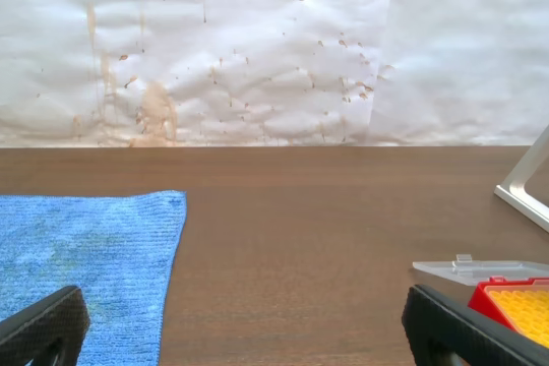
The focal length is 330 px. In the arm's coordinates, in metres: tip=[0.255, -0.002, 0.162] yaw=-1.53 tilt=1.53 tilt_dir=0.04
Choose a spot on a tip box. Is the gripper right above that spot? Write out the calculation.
Tip box: pixel (529, 309)
Going straight down, the gripper lands: below the image
Gap right in the image ≈ 0.236 m
Gap up in the image ≈ 0.134 m
Image right, in the arm's axes = (cos(yaw), sin(yaw)) = (cos(-1.53), sin(-1.53)) = (0.041, -0.999)
Image up, in the arm's axes = (-sin(yaw), cos(yaw)) = (0.999, 0.041)
Move = gap right · image right + gap up · image up = 0.236 · (0.041, -0.999) + 0.134 · (0.999, 0.041) = (0.144, -0.230) m
Target = tip + move = (0.255, -0.002) + (0.144, -0.230) = (0.399, -0.232) m
Length of the move = √(0.144² + (-0.230)²) = 0.271 m
Lined up (within 0.02 m)? 0.271 ≥ 0.02, so no
